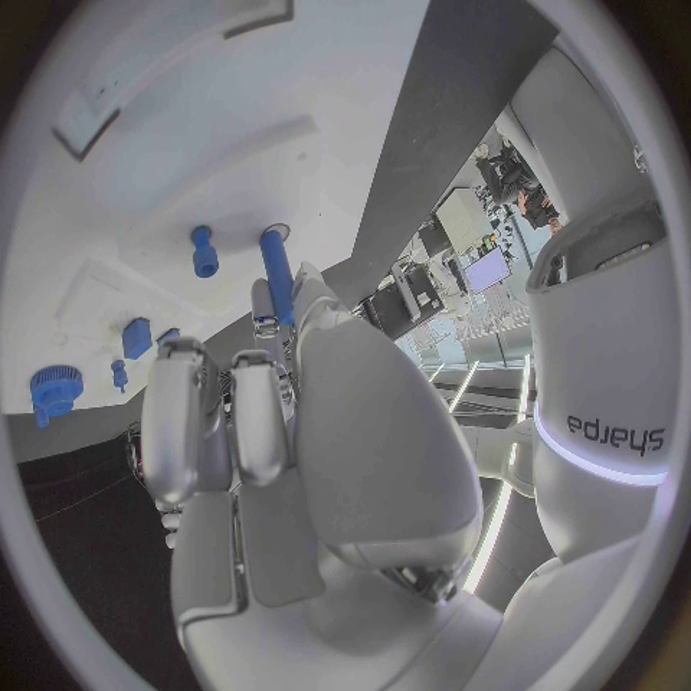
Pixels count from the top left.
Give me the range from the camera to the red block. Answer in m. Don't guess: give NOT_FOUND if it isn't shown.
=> NOT_FOUND
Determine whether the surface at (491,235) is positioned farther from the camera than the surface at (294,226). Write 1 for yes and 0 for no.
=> 1
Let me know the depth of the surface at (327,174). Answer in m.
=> Roughly 0.106 m from the viewpoint.
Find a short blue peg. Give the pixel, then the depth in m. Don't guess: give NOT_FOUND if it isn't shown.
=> (202,249), 0.081 m
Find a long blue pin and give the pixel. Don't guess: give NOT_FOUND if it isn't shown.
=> (275,272)
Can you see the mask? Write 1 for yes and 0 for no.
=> 0
